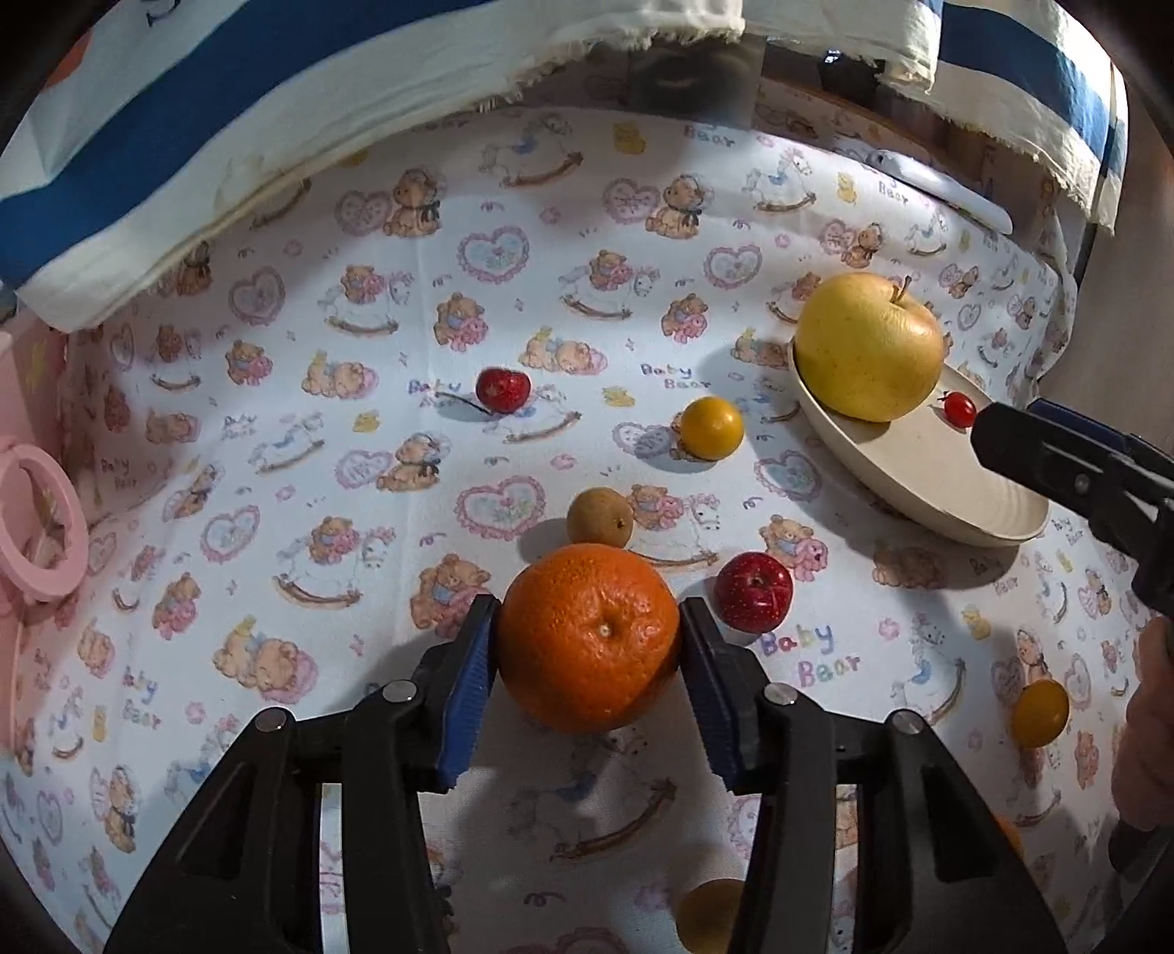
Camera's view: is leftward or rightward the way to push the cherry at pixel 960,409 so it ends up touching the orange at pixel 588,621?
leftward

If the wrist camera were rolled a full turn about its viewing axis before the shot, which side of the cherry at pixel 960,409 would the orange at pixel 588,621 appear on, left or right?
left

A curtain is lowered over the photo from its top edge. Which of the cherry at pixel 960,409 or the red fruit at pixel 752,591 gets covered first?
the cherry

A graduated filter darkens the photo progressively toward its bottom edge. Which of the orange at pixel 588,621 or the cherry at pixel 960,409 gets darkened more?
the orange

